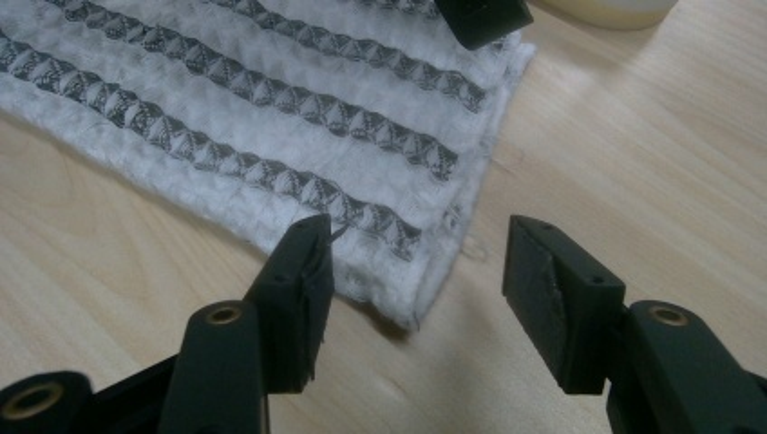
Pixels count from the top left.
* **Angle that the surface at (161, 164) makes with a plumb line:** 88°
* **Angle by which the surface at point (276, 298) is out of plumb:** 67°
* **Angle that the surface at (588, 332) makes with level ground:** 45°
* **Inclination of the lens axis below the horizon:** 63°
